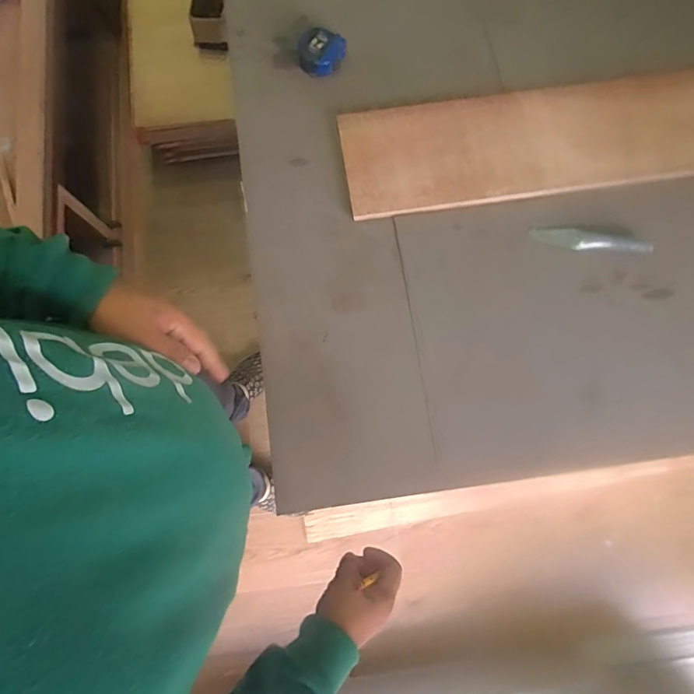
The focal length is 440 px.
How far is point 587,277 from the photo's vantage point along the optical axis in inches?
30.05

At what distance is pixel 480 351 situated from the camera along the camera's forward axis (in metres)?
0.757

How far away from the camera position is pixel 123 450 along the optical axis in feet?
0.826

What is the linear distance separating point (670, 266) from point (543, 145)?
0.303 m

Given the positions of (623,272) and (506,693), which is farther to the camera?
(506,693)

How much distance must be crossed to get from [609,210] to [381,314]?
43.8 cm

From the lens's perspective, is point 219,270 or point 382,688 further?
point 219,270

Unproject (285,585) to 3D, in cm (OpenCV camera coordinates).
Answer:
(-16.4, 63.1, 117.5)

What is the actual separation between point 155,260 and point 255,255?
0.753 metres

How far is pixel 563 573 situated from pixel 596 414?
0.710 metres

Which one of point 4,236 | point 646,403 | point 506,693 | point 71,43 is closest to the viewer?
point 4,236

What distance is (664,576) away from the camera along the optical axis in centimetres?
118.3

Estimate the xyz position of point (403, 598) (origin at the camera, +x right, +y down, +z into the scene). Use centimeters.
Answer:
(14.8, 66.2, 116.8)

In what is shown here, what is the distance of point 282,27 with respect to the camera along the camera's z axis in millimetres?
822

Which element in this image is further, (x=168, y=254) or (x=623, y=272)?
(x=168, y=254)

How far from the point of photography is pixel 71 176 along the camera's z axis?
1.259 m

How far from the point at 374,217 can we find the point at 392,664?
1095mm

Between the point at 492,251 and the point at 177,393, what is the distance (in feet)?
1.985

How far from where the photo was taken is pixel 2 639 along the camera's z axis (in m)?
0.164

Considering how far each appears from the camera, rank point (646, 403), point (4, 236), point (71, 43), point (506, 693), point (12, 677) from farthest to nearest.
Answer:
point (71, 43) → point (506, 693) → point (646, 403) → point (4, 236) → point (12, 677)

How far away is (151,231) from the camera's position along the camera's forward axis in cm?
135.7

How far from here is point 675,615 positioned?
1169 mm

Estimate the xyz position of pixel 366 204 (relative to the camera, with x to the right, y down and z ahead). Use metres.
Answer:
(0.033, -0.244, 0.758)
